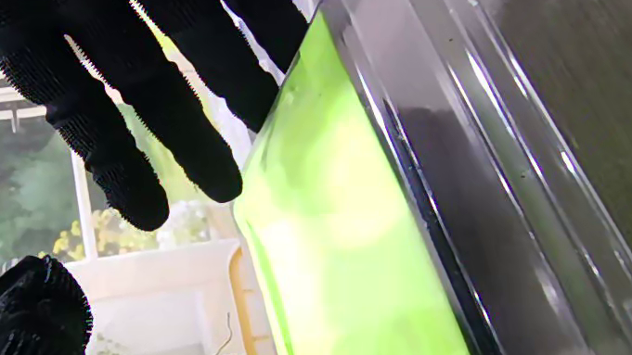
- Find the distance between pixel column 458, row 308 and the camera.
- It's about 0.100 m away.
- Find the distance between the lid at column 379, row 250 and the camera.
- It's about 0.119 m away.
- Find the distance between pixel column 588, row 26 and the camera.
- It's about 0.166 m away.
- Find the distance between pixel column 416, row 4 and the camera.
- It's about 0.125 m away.
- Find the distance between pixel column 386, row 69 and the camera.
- It's about 0.123 m away.
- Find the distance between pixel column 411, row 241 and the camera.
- It's about 0.110 m away.
